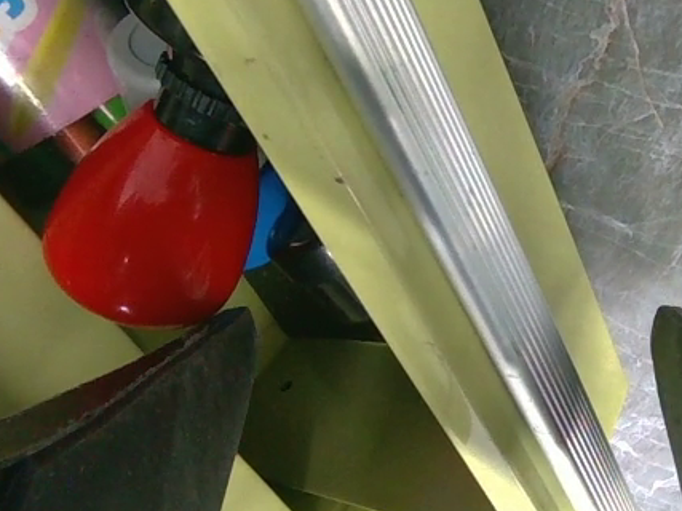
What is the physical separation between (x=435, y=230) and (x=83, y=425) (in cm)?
5.0

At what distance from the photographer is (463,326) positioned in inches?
3.89

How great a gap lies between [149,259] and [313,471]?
9.8 centimetres

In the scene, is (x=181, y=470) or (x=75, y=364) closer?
(x=181, y=470)

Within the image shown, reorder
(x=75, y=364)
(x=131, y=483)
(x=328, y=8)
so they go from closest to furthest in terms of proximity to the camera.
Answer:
(x=328, y=8) → (x=131, y=483) → (x=75, y=364)

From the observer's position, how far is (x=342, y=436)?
204 millimetres

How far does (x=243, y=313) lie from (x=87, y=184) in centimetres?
3.9

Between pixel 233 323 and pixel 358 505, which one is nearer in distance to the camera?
pixel 233 323

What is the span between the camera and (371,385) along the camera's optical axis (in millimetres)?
215

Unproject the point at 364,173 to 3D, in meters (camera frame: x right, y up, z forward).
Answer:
(0.003, 0.010, 0.086)

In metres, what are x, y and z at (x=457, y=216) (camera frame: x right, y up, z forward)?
(0.016, 0.005, 0.093)

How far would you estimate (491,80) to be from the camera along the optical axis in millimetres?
131

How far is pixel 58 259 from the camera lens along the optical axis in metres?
0.13

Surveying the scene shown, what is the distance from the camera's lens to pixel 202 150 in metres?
0.12

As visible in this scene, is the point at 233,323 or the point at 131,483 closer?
the point at 131,483

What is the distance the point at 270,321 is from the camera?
0.828 ft

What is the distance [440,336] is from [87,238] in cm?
6.4

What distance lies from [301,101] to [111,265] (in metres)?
0.06

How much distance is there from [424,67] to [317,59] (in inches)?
0.59

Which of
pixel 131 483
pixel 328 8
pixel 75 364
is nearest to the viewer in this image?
pixel 328 8

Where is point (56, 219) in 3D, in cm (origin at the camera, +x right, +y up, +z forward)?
(-4.9, 0.6, 13.0)

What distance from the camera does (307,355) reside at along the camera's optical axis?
243 millimetres

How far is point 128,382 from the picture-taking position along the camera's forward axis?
108 mm
